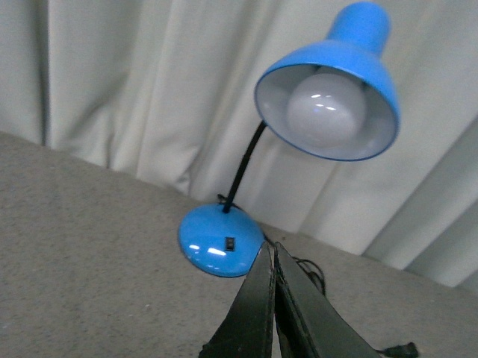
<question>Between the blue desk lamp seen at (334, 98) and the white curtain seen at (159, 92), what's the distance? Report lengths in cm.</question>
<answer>around 27.8 cm</answer>
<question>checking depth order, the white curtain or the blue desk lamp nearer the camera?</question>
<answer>the blue desk lamp</answer>
